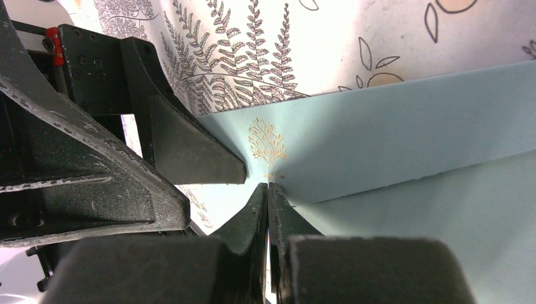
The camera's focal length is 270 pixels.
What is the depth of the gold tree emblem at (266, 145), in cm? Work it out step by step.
Real size ≈ 2.3 cm
Edges: (254, 120), (274, 160)
Size in pixels = sqrt((274 - 254)^2 + (160 - 120)^2) = 45 px
Distance = focal length * real size / size in pixels = 270 * 2.3 / 45 = 13.8 cm
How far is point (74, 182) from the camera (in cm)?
10.8
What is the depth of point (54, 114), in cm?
10.2
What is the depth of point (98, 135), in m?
0.106
